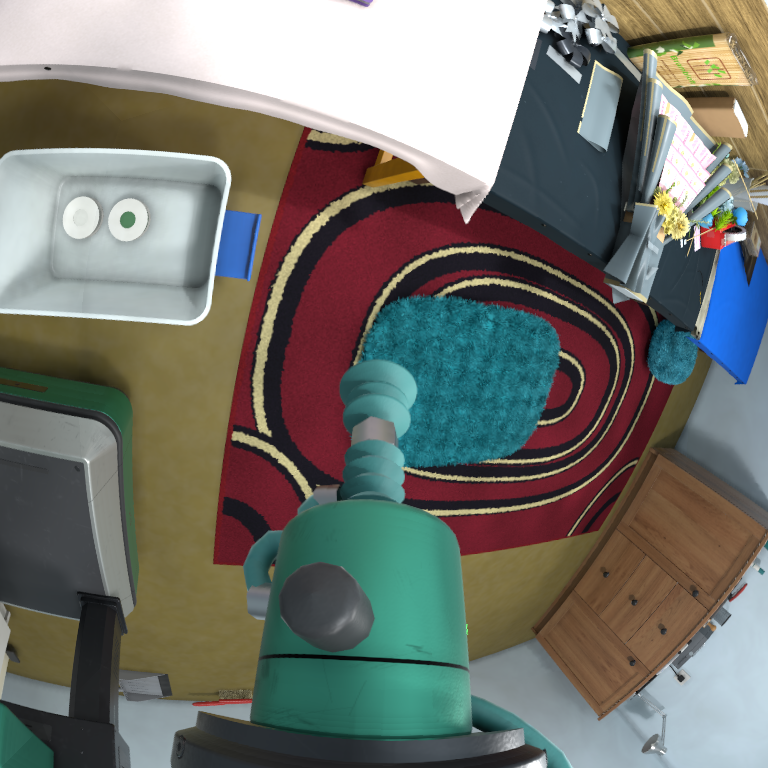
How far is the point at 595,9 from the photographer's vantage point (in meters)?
0.401

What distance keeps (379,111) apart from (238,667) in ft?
5.737

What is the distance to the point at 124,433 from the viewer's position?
59.9 centimetres

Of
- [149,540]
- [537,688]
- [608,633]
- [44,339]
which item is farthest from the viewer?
[537,688]

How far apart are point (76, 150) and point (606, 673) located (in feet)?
9.017

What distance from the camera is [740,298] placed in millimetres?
972

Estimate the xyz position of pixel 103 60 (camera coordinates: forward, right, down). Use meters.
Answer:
(0.199, -0.257, -0.296)

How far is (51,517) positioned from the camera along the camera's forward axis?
19.11 inches

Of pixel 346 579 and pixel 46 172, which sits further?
pixel 46 172

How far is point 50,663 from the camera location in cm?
86.2

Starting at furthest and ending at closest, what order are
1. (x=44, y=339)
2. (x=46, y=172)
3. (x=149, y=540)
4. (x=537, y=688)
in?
(x=537, y=688) > (x=149, y=540) > (x=44, y=339) > (x=46, y=172)

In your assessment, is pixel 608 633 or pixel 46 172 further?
pixel 608 633

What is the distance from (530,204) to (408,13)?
35.2 centimetres

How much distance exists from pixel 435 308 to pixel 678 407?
1.666 m

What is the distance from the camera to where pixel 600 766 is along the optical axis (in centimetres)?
116.5

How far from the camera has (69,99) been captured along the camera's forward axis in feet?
1.387

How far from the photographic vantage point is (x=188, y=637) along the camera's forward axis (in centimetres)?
103.5

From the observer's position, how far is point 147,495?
2.633 feet

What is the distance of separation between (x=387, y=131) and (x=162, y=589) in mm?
1243

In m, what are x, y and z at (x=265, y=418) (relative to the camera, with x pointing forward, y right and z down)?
(0.842, -0.266, 0.077)

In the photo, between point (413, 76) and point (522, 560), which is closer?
point (413, 76)

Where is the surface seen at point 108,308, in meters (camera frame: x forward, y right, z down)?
(0.471, -0.410, -0.112)

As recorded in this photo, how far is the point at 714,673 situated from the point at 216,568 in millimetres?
2555
